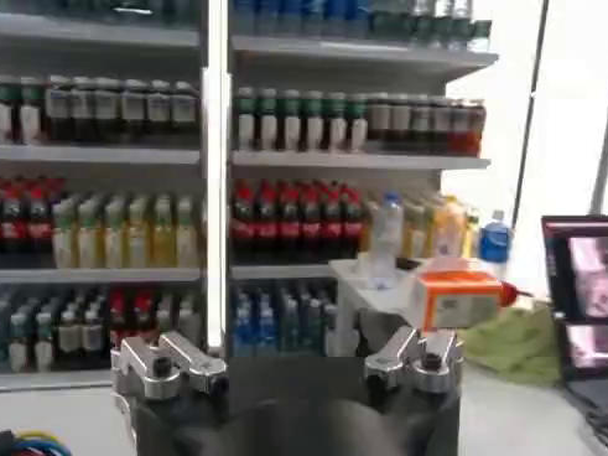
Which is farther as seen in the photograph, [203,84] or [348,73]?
[348,73]

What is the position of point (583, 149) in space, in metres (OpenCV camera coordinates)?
(1.451, -0.407, 2.235)

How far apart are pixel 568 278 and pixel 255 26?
1.08 meters

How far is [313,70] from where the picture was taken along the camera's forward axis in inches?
58.93

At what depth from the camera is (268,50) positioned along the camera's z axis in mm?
1244

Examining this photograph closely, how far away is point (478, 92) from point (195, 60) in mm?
1252

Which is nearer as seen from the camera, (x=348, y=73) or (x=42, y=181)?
(x=42, y=181)

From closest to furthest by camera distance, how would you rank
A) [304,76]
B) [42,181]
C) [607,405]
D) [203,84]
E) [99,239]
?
1. [607,405]
2. [203,84]
3. [99,239]
4. [42,181]
5. [304,76]

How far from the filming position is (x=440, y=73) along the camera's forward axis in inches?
62.15

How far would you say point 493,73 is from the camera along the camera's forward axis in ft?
6.24

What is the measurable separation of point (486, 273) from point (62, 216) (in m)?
1.13

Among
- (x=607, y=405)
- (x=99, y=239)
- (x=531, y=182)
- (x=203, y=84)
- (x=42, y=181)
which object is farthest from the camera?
(x=531, y=182)

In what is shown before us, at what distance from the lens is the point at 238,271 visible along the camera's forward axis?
1.26 m

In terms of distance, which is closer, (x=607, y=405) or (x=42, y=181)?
(x=607, y=405)

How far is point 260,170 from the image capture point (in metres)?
1.56

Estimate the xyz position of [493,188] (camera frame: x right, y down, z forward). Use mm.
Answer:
(882, -181, 1985)

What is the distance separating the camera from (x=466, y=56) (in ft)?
4.59

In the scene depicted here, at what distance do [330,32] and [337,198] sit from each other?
0.53 metres

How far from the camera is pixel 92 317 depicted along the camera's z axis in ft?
3.97

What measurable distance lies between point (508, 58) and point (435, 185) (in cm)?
68.8

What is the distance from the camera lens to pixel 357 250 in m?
1.40

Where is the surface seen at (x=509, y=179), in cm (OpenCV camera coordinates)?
(96.1, -22.8, 199.6)

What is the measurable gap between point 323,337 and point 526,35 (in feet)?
5.33
